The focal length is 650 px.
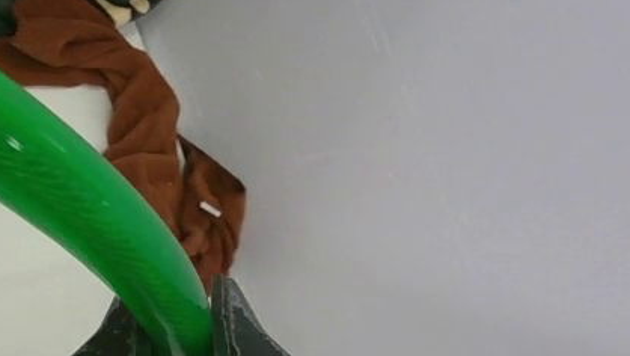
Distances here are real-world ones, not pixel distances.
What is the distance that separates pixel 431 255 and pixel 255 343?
0.556 meters

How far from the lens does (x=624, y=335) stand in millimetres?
586

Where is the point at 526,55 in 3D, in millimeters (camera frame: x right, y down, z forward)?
(171, -101, 587)

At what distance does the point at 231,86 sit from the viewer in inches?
27.67

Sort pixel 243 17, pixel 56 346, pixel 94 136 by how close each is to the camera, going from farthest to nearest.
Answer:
pixel 243 17 → pixel 94 136 → pixel 56 346

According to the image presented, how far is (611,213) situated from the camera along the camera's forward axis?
578 millimetres

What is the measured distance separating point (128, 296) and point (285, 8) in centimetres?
60.0

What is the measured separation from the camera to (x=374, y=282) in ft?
2.193

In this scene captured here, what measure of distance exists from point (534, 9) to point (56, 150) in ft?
1.835

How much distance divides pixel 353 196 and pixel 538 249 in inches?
6.74

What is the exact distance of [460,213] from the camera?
2.053 feet

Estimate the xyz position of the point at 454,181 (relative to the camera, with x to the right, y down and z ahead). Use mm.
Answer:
(122, 4, 624)

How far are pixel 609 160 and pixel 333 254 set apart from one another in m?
0.256

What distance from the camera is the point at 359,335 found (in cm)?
68.2

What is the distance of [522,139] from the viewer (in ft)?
1.959

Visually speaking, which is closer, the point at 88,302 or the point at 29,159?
the point at 29,159

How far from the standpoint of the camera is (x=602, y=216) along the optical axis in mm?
581

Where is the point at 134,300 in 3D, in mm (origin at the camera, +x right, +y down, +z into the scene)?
(-27, 19, 96)

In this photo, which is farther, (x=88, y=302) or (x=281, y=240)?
(x=281, y=240)

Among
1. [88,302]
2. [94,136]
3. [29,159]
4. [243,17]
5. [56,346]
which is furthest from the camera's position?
[243,17]

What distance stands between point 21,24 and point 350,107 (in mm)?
313

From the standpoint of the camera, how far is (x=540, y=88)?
0.586 metres

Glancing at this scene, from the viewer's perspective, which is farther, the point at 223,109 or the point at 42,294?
the point at 223,109
